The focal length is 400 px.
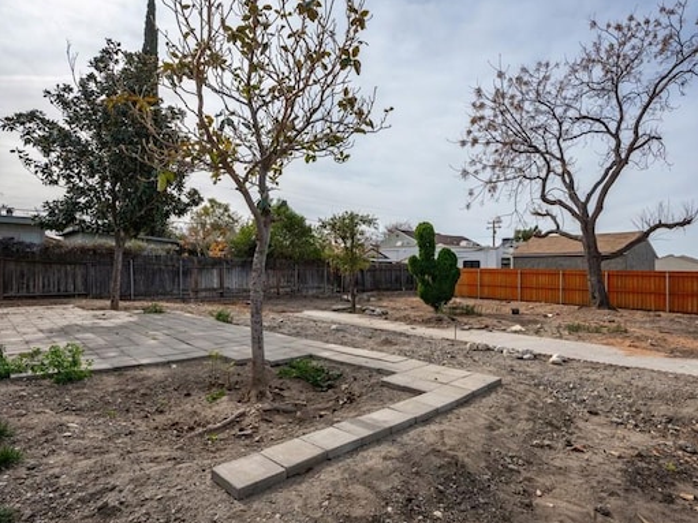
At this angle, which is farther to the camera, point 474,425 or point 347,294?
point 347,294

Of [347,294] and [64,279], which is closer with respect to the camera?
[64,279]

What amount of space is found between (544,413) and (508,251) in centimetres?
2859

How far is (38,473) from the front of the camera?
7.24 ft

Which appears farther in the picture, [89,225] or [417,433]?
[89,225]

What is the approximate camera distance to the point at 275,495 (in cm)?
197

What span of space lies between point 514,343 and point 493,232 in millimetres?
30586

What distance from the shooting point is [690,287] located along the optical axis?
1160 centimetres

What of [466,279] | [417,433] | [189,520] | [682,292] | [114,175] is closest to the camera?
[189,520]

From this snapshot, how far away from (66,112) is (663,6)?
52.7 ft

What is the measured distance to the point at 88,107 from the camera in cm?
948

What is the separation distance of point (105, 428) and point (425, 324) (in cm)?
773

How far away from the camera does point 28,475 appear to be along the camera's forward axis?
7.16ft

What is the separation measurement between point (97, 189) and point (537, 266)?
22.7m

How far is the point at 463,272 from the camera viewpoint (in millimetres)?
17690

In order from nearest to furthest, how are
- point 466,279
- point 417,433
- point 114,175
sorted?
point 417,433
point 114,175
point 466,279

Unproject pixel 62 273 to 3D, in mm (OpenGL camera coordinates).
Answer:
(-8821, -371, -12955)

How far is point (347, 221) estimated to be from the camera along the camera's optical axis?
12.2 metres

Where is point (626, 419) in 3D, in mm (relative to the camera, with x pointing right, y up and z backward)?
(2492, -1420, -3500)

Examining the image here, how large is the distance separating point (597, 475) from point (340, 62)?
139 inches

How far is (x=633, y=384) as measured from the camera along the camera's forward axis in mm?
4503

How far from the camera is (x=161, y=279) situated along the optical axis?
14507mm

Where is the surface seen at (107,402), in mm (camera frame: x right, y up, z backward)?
(-1972, -1152, -3435)
